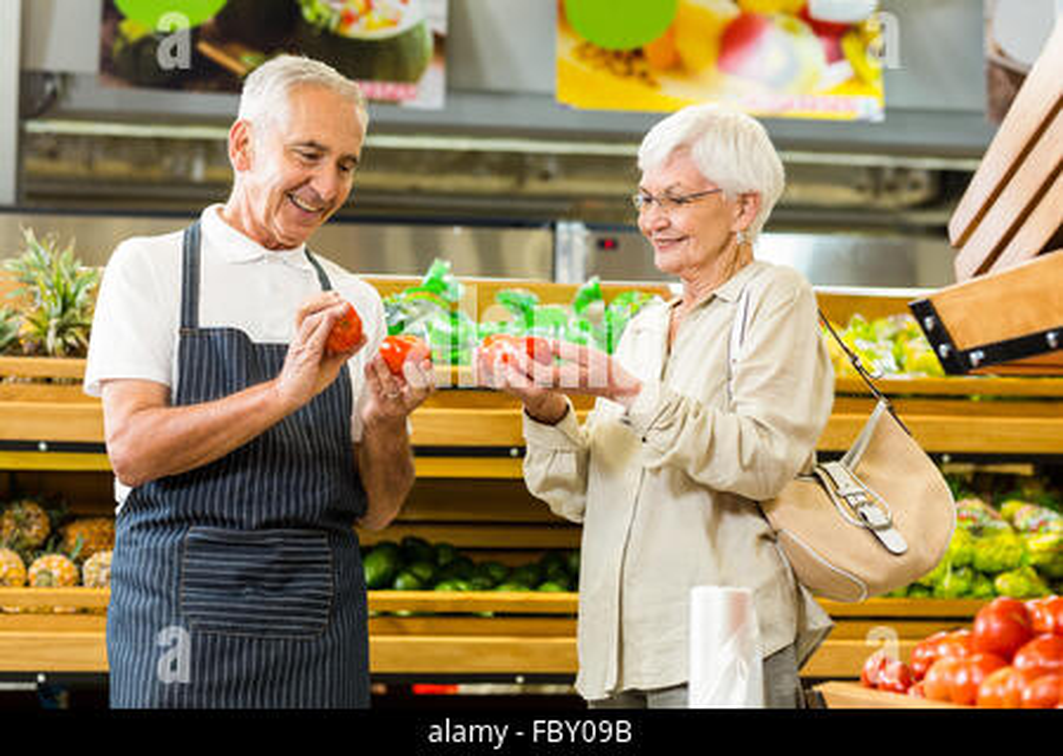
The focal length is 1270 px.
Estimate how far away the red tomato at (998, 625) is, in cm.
191.2
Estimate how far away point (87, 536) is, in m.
3.625
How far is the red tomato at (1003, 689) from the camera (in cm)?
163.9
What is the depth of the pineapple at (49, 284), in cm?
357.8
